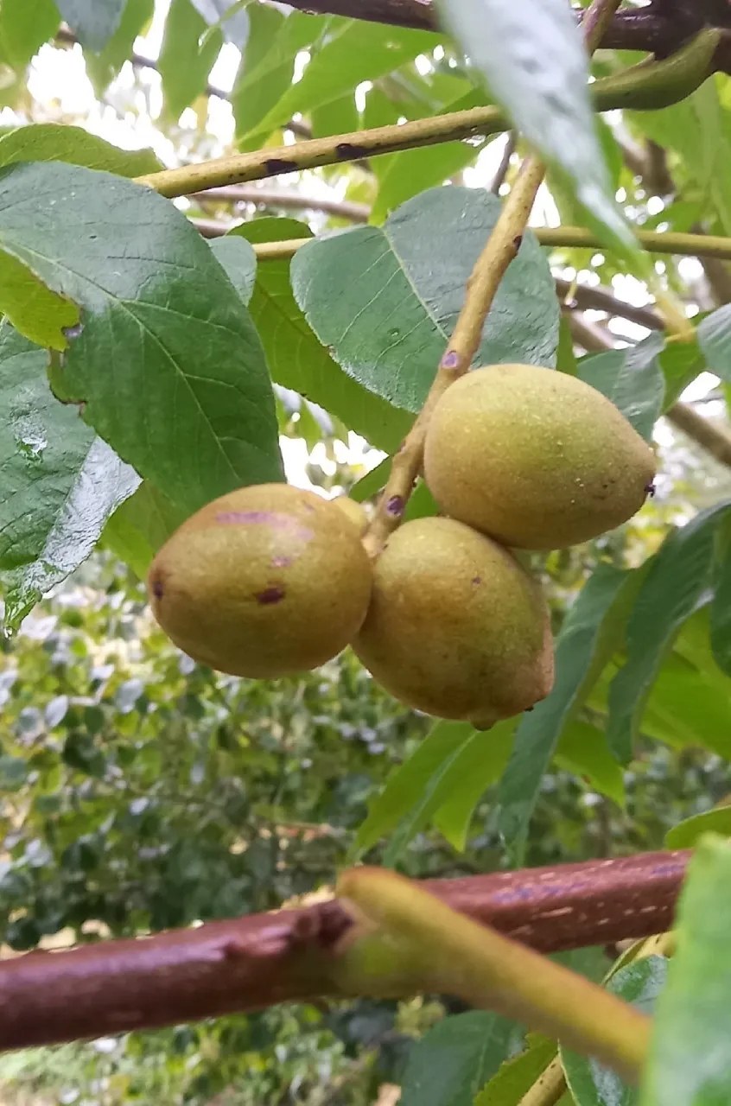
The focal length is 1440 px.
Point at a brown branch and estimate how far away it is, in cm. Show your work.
Position in the image: (441, 129)
Endpoints: (139, 181), (710, 66)
Apparent span = sqrt((710 - 139)**2 + (181 - 66)**2) = 582 px
Real span ~ 15.5 cm
Depth = focal length * real span / apparent span = 1440 * 15.5 / 582 = 38.4 cm
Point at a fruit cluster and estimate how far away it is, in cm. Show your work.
Position in the image: (427, 568)
Endpoints: (179, 644), (652, 458)
Apparent span = sqrt((652 - 179)**2 + (644 - 458)**2) = 508 px
Real span ~ 11.1 cm
Depth = focal length * real span / apparent span = 1440 * 11.1 / 508 = 31.5 cm
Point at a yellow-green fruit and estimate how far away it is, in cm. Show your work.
Position in the image: (536, 458)
Endpoints: (427, 431), (651, 486)
Apparent span = sqrt((651 - 427)**2 + (486 - 431)**2) = 231 px
Real span ~ 5.1 cm
Depth = focal length * real span / apparent span = 1440 * 5.1 / 231 = 31.8 cm
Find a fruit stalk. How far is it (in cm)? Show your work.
Position in the image: (457, 347)
Endpoints: (371, 553), (537, 162)
Apparent span = sqrt((537 - 371)**2 + (553 - 162)**2) = 425 px
Real span ~ 9.8 cm
Depth = focal length * real span / apparent span = 1440 * 9.8 / 425 = 33.2 cm
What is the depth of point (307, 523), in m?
0.305
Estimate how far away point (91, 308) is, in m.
0.332
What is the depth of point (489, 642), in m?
0.309
